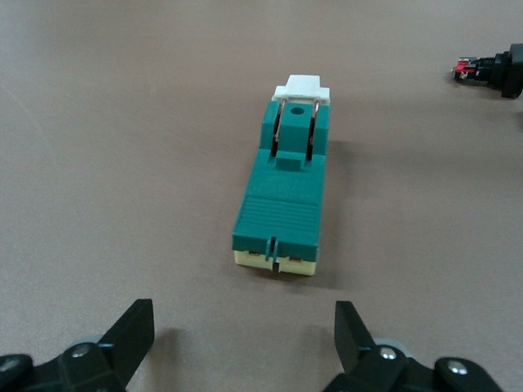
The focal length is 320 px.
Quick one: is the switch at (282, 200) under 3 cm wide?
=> No
